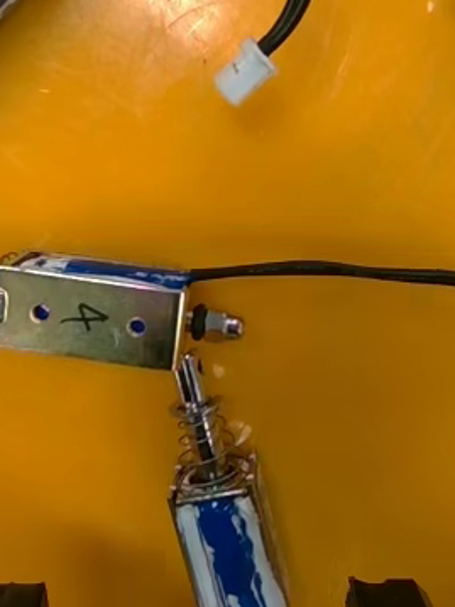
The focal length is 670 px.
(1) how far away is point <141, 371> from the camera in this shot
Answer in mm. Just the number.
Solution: 119
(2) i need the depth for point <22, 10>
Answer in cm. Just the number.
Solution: 10.3
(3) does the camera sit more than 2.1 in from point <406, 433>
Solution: yep
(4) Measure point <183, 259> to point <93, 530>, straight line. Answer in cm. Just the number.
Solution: 5.6
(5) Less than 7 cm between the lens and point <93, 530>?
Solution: nope
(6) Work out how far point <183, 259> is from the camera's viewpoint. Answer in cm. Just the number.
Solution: 11.4
